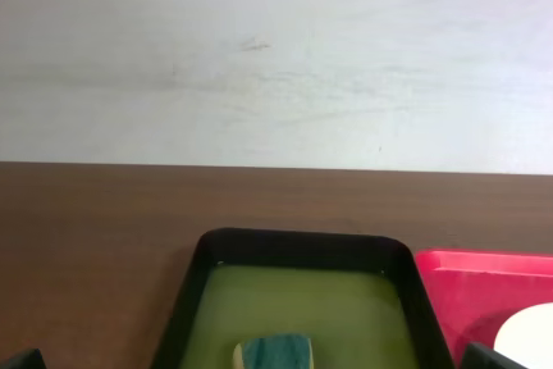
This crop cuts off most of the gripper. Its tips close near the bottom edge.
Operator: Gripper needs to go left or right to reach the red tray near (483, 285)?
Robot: Right
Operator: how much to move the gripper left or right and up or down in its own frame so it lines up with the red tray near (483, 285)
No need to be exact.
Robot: 0.21m right / 0.15m down
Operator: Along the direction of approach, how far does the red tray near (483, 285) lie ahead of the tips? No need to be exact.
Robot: 0.25m
